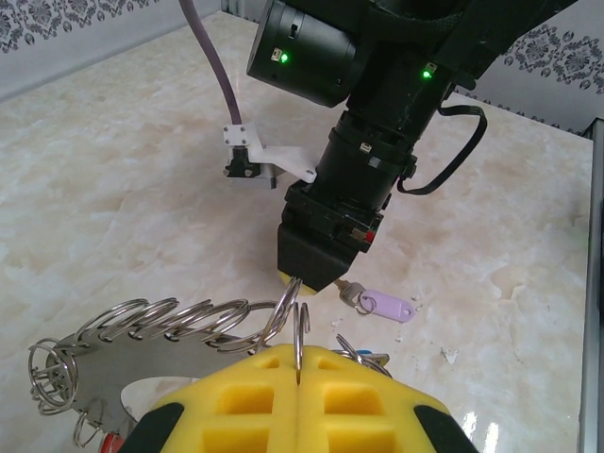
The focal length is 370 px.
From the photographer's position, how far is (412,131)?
0.778 feet

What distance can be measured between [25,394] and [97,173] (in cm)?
23.5

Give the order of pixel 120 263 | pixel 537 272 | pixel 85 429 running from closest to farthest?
pixel 85 429 → pixel 120 263 → pixel 537 272

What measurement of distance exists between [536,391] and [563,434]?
31 mm

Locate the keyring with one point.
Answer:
(95, 362)

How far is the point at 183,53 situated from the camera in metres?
0.612

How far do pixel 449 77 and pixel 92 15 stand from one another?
589mm

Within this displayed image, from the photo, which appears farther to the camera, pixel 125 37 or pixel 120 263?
pixel 125 37

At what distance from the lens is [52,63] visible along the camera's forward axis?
540mm

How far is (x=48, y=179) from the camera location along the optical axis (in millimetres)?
394

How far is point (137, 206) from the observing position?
1.254ft

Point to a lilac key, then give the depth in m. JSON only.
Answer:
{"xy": [387, 306], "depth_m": 0.331}

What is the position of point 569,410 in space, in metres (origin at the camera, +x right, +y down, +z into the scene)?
(0.212, 0.140, 0.284)

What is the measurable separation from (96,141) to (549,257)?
529 millimetres

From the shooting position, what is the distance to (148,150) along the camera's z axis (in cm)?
44.1

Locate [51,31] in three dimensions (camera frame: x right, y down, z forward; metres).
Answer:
(-0.351, -0.285, 0.528)

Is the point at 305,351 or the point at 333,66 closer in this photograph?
the point at 305,351

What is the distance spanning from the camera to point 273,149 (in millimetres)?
280

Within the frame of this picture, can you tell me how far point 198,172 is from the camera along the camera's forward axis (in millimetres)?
424

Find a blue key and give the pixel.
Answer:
(377, 359)
